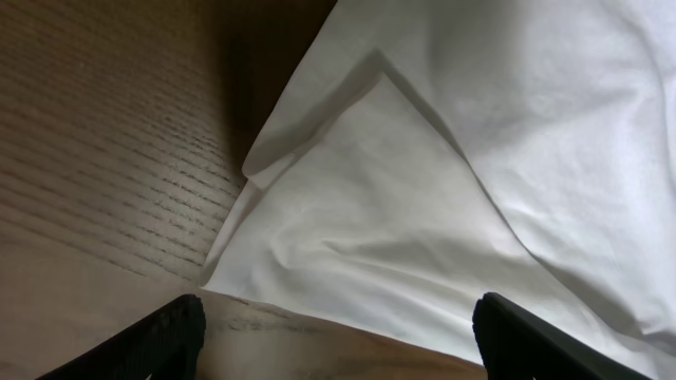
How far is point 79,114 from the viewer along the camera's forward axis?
136 millimetres

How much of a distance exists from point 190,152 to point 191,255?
50 millimetres

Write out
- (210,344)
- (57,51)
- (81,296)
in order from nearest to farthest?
(57,51), (81,296), (210,344)

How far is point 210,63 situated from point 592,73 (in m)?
0.181

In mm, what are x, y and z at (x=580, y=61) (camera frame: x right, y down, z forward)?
(118, -63, 166)

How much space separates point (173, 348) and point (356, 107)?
0.116 m

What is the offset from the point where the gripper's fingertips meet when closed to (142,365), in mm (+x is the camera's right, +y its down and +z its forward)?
(-38, 1, -28)

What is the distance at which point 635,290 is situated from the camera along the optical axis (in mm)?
224

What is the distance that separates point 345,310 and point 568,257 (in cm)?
13.8

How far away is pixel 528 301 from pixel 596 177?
83 mm

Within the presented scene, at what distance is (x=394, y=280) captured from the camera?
18.8 centimetres

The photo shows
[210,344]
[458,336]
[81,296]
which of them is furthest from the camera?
[458,336]

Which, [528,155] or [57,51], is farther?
[528,155]

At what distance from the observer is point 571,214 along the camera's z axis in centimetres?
19.5

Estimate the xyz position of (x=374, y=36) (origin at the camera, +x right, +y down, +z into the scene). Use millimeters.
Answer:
(14, -66, 146)

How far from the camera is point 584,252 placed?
206mm

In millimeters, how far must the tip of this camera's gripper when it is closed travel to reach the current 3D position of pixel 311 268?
83

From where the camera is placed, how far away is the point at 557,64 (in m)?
0.165

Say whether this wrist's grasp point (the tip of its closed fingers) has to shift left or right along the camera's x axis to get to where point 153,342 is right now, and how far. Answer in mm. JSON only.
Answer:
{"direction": "left", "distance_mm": 38}

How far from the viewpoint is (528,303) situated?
0.697ft

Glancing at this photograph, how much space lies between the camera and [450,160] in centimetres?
17.1

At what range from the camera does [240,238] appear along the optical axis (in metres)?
0.165

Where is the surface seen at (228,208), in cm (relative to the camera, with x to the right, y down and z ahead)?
(-5.2, 0.8, 15.9)

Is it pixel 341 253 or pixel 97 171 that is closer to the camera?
pixel 97 171

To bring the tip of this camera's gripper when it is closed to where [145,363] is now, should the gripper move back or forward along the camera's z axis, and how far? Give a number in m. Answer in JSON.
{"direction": "back", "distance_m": 0.027}

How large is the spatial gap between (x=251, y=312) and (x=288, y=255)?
3.8 centimetres

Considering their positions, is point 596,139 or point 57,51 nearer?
point 57,51
